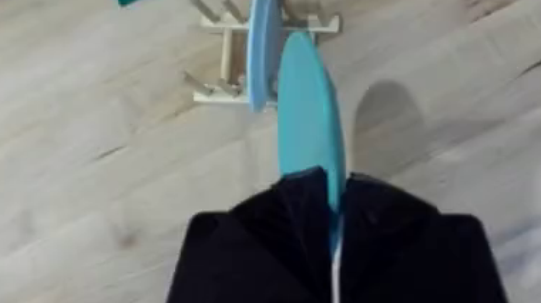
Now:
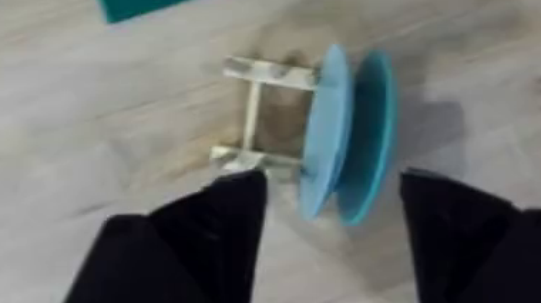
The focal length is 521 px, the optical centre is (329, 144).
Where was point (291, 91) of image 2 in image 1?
hidden
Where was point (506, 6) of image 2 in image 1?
out of view
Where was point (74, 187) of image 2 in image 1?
[97, 134]
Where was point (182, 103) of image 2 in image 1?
[175, 57]
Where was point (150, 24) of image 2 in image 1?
[149, 3]
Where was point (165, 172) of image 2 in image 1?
[165, 114]
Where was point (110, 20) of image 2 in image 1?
[121, 4]
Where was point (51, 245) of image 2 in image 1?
[80, 183]
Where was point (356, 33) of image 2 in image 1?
out of view
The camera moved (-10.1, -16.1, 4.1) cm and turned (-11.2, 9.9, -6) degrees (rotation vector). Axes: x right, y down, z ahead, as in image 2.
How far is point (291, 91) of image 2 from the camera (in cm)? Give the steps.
Same point in image 1: hidden, so can't triangulate
Estimated depth ≈ 39.4 cm
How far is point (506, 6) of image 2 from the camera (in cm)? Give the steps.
Same point in image 1: out of view, so can't triangulate
Estimated depth ≈ 39.6 cm
